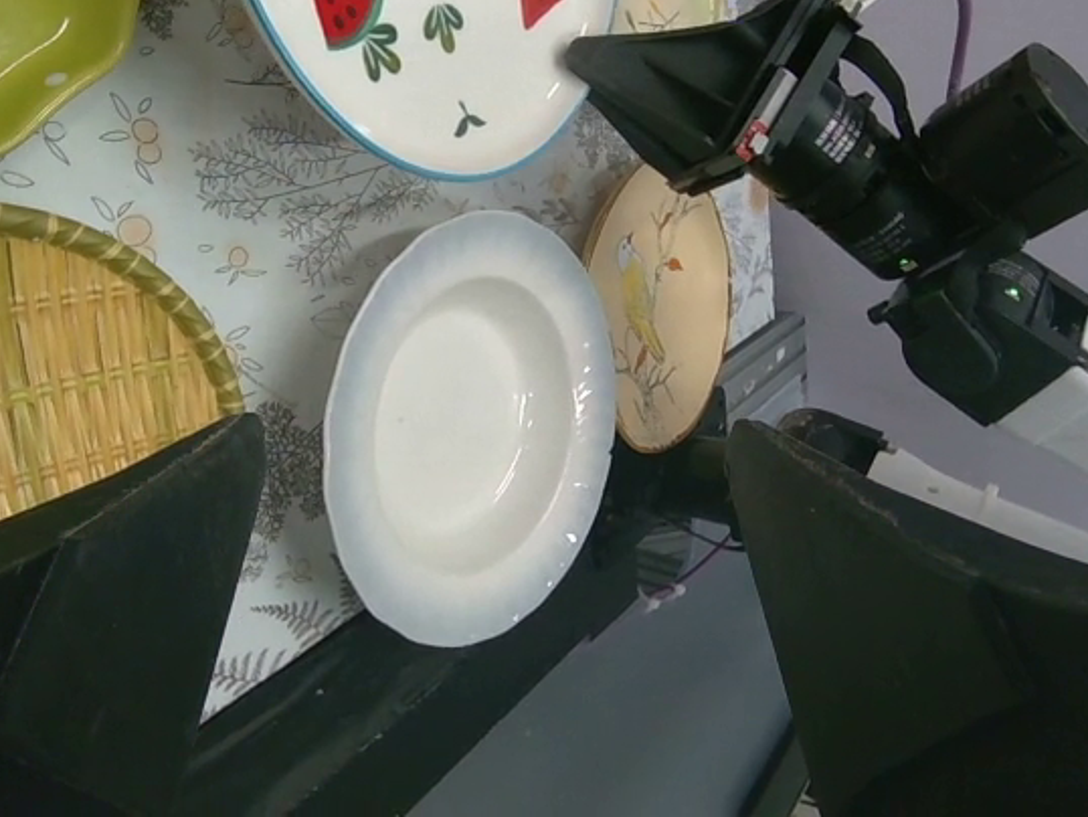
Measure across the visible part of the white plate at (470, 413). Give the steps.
True span ≈ 20.2 cm
Edges: (469, 215), (469, 642)
Span in pixels = 642 - 215 = 427 px
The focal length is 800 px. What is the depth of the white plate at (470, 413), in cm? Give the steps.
Distance = focal length × true span / span in pixels = 800 × 20.2 / 427 = 37.8 cm
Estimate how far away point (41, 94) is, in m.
0.241
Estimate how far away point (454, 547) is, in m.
0.399
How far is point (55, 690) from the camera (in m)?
0.082
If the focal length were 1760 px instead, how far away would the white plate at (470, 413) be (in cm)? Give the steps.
Distance = focal length × true span / span in pixels = 1760 × 20.2 / 427 = 83.3 cm
